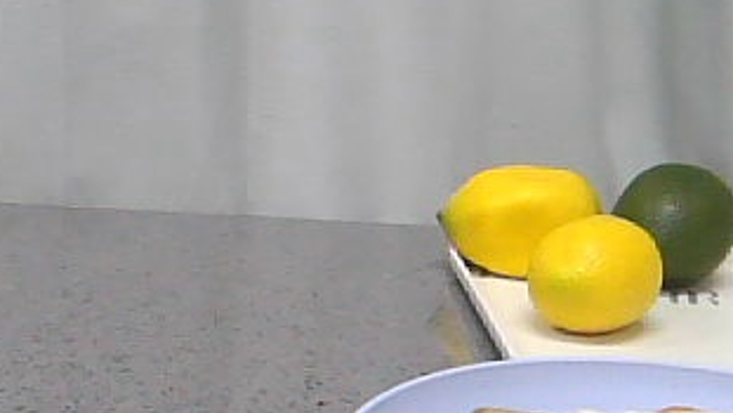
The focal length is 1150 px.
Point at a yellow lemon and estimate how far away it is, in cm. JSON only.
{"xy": [510, 206], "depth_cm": 63.3}
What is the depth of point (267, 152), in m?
0.78
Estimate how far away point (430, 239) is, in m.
0.75
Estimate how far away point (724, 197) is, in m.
0.63
